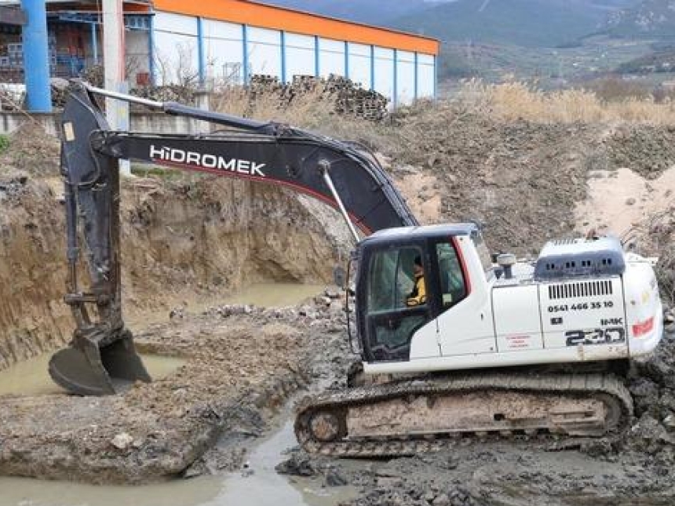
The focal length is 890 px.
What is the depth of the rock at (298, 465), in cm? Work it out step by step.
Opposite edges: (275, 467), (314, 468)
Actual span ≈ 33.0 cm
Span in pixels = sqrt((314 - 275)^2 + (468 - 467)^2) = 39 px
Distance from the camera = focal length * actual span / span in pixels = 890 * 33.0 / 39 = 753.1 cm
